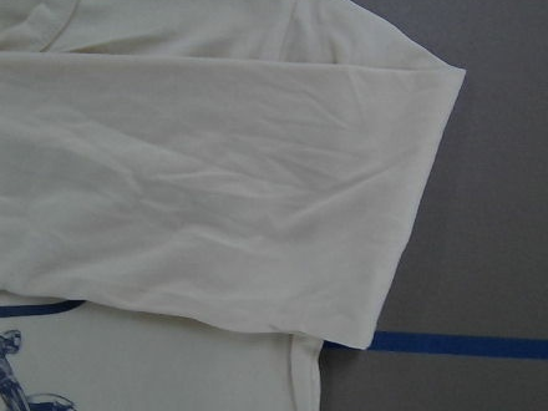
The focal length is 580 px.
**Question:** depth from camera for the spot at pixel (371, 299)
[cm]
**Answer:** 27.1 cm.

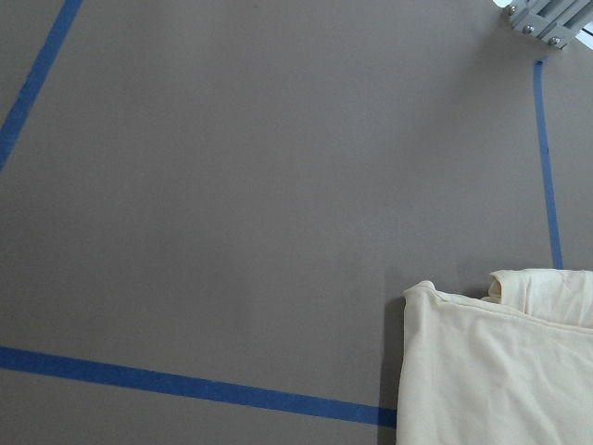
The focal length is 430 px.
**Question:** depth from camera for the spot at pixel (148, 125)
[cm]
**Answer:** 27.2 cm.

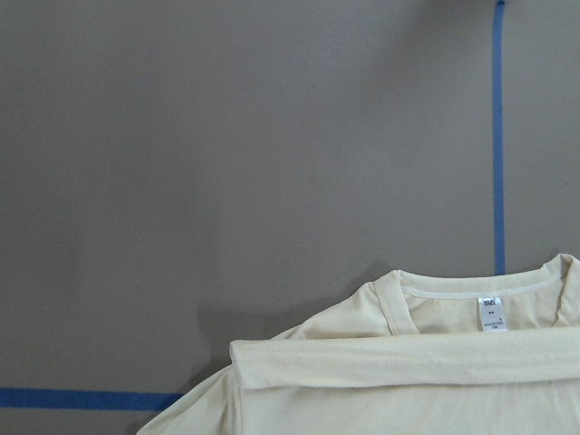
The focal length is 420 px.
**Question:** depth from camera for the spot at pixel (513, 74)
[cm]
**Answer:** 36.9 cm.

